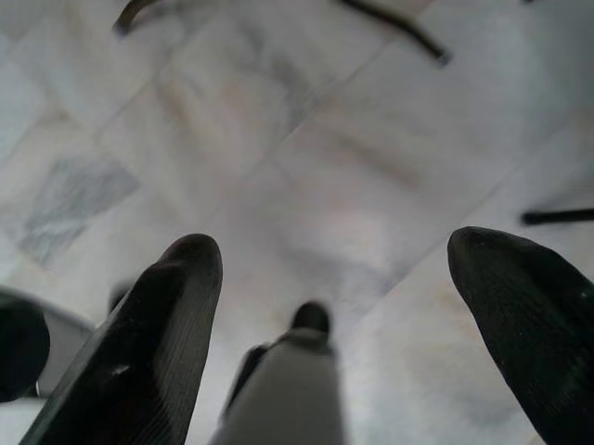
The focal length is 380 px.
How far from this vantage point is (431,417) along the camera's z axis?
616 mm

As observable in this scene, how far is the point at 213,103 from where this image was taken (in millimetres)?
706

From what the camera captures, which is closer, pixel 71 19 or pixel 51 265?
pixel 51 265

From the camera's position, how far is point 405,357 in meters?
0.627

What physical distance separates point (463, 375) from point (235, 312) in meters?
0.396

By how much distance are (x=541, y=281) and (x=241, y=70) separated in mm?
721

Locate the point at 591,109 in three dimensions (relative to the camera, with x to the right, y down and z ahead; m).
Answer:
(0.585, -0.221, 0.741)

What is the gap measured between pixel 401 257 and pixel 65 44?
0.821 metres

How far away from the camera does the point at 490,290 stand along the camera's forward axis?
0.083m

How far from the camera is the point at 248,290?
2.156ft

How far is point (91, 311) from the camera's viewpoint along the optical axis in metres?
0.684

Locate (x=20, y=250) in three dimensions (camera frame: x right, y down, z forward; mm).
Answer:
(-524, 57, 708)

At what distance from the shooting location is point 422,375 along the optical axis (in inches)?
24.52

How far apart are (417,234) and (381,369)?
0.774ft

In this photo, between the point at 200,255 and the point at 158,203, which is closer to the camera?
the point at 200,255

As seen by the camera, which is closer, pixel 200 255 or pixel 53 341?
pixel 200 255

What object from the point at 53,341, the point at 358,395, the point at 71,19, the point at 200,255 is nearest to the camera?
the point at 200,255

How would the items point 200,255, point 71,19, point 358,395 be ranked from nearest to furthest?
point 200,255 → point 358,395 → point 71,19

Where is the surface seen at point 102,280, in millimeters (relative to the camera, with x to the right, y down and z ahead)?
(-357, 110, 687)

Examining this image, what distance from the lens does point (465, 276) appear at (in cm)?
9.5

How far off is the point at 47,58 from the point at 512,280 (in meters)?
0.990

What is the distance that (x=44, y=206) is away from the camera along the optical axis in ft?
2.343

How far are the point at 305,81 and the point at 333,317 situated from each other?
1.415 ft
